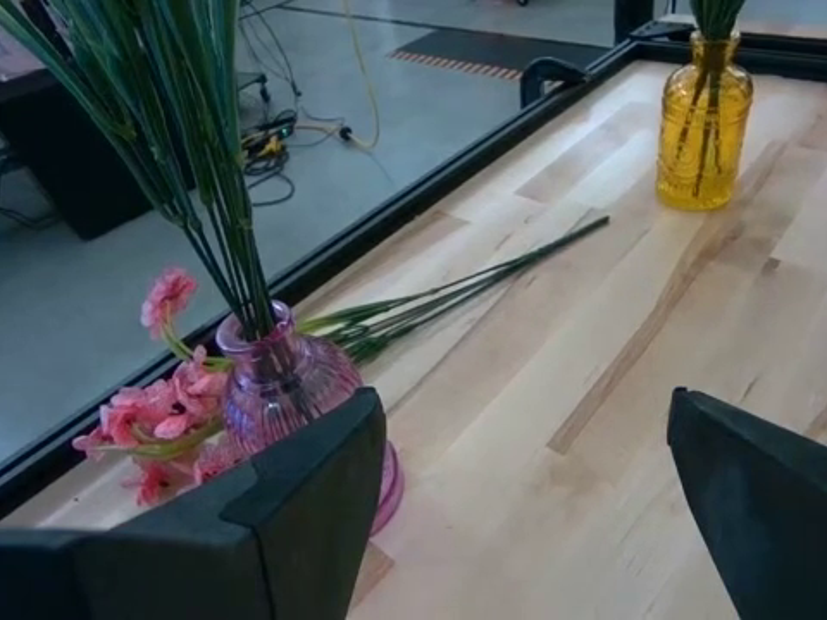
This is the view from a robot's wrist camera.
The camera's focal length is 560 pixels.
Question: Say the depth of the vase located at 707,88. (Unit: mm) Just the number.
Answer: 408

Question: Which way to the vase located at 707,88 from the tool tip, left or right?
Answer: right

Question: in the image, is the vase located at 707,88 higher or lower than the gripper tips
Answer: higher

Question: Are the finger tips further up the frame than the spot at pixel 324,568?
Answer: yes

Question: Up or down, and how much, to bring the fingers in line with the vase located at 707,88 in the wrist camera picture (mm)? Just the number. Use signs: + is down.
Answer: -73

